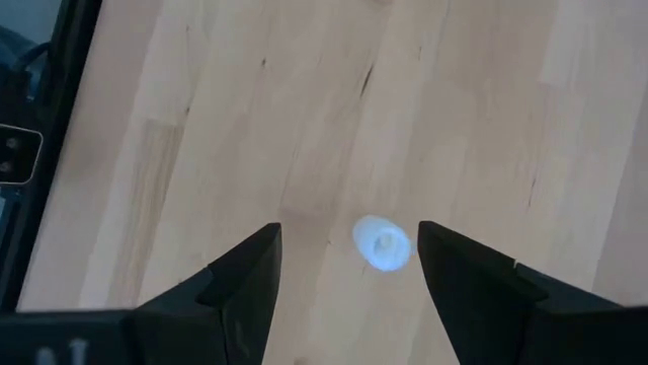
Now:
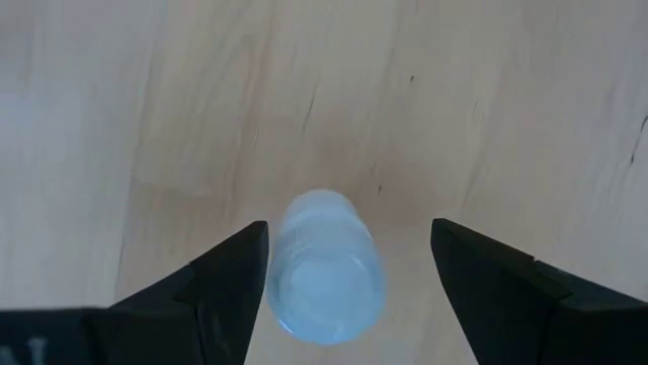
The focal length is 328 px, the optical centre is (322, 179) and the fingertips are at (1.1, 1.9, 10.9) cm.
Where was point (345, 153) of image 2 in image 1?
[388, 195]
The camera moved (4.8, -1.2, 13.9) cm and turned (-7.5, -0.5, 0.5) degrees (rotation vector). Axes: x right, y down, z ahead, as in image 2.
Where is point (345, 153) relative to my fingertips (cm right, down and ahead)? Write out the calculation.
In image 1: (388, 195)
Lens distortion: small
Corrected for the turn = (388, 195) rotated by (7.5, 0.5, -0.5) degrees = (391, 151)
Disparity in x = 391 - 345 = 46 px
Pixels from centre = 391 - 322 = 69 px
Depth = (focal length * move right - pixels from centre * move ahead) / disparity = (328 * 4.8 - 69 * 13.9) / 46 = (1574.4 - 959.1) / 46 = 615.3 / 46 = 13.4 cm
Right of the camera = (x - centre x) * depth / focal length = (345 - 322) * 13.4 / 328 = 0.9 cm
Down from the camera = (y - centre y) * depth / focal length = (153 - 179) * 13.4 / 328 = -1.1 cm
From the fingertips = (right, down, depth) - fingertips = (0.9, -1.1, 13.4) - (1.1, 1.9, 10.9) = (-0.2, -3.0, 2.5) cm
Would the fingertips close on that exact spot? no
